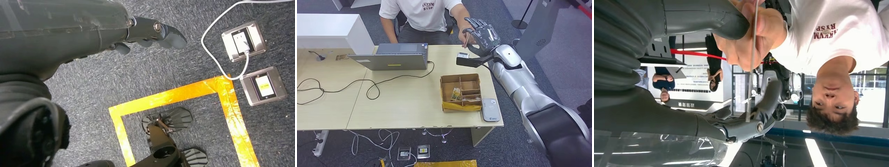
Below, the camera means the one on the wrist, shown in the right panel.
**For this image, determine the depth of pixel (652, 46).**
~36.3 inches.

